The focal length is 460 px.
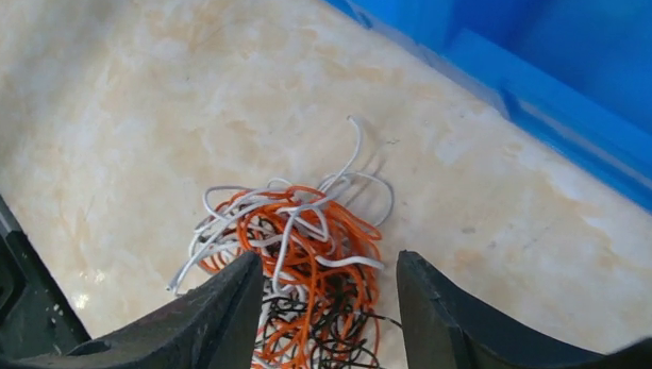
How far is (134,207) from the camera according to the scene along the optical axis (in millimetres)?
317

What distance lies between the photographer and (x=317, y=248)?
217 mm

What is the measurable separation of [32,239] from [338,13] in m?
0.287

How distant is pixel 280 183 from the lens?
269 mm

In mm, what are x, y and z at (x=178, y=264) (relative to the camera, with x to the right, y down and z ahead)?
(-93, 51, 293)

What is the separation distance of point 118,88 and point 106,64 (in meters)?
0.025

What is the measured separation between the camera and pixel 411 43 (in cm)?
19.7

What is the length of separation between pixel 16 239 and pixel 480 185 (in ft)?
1.149

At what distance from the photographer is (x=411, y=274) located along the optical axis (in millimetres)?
121

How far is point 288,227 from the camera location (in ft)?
0.702

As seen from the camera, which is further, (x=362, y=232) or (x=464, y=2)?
(x=362, y=232)

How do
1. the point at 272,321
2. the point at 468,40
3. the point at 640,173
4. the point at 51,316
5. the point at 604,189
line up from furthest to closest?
1. the point at 51,316
2. the point at 272,321
3. the point at 604,189
4. the point at 468,40
5. the point at 640,173

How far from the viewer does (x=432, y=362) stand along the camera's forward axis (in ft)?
0.313

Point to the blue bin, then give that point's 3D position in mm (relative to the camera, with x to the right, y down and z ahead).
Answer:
(573, 145), at (95, -15, 172)

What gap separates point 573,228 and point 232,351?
0.540ft

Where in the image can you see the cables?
(302, 222)

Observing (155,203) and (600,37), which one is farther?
(155,203)

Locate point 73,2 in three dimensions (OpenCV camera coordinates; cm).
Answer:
(-20.2, -14.6, 37.8)

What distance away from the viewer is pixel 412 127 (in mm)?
241
